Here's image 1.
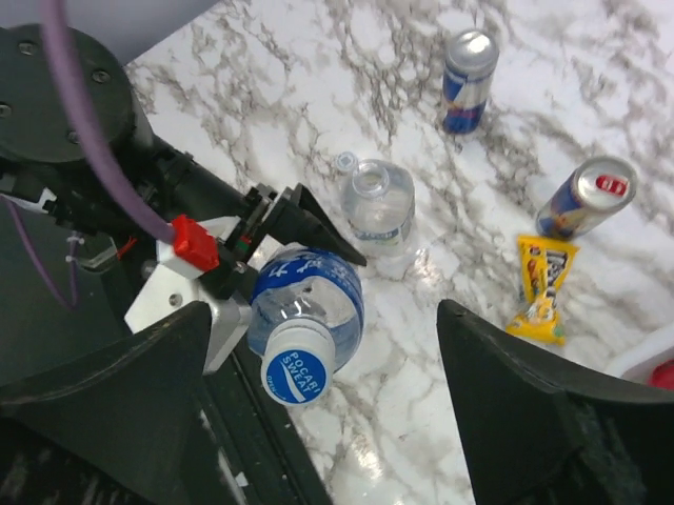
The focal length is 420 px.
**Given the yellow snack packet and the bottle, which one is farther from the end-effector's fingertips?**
the yellow snack packet

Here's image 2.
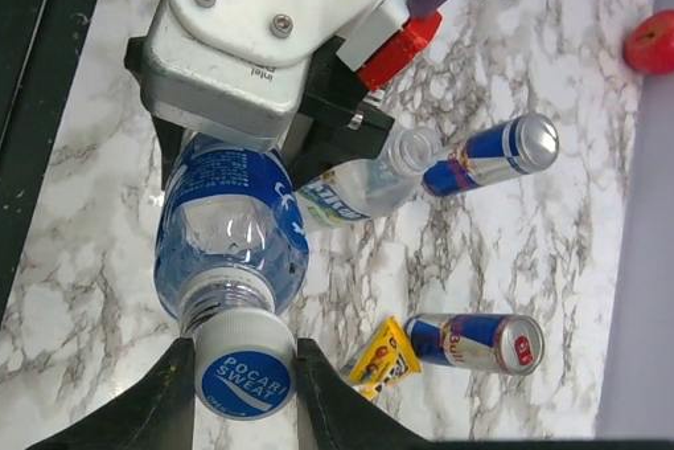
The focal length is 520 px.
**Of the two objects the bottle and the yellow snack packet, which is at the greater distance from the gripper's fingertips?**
the yellow snack packet

